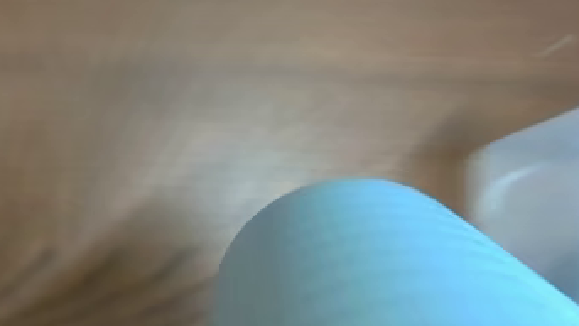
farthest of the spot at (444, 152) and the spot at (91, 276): The spot at (444, 152)
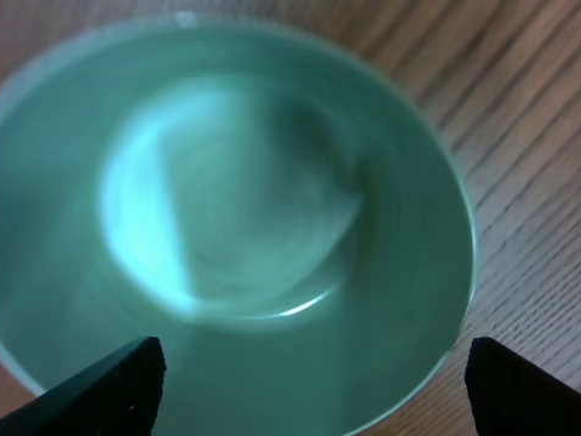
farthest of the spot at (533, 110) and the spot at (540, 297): The spot at (540, 297)
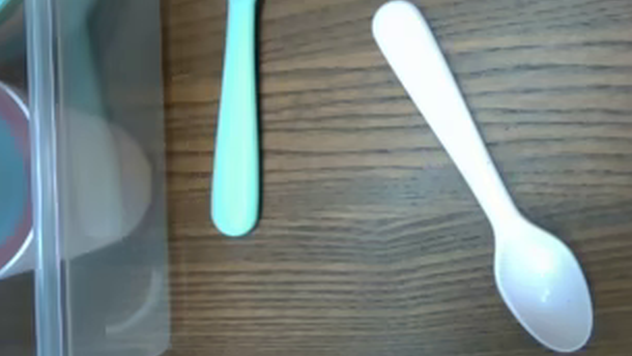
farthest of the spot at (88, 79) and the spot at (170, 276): The spot at (170, 276)
